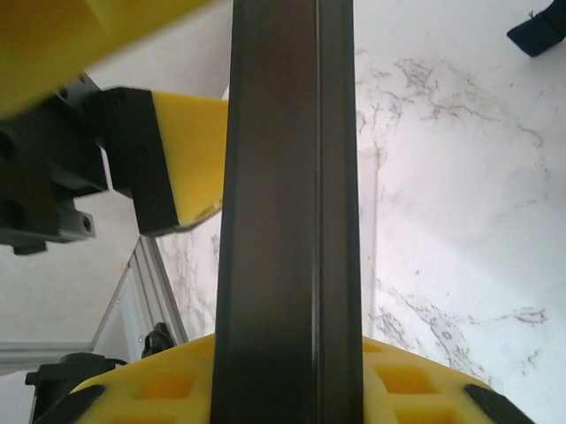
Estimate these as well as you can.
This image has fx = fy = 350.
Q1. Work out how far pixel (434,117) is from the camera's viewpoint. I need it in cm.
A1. Looks like 23.9 cm.

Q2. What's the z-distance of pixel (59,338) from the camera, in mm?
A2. Around 666 mm.

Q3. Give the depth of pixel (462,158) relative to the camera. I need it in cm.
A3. It's roughly 21.7 cm from the lens.

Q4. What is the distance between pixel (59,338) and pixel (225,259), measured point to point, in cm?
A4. Approximately 76.7 cm.

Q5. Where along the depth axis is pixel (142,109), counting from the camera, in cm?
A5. Approximately 14.3 cm.

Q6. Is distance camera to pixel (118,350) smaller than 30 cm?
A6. No.

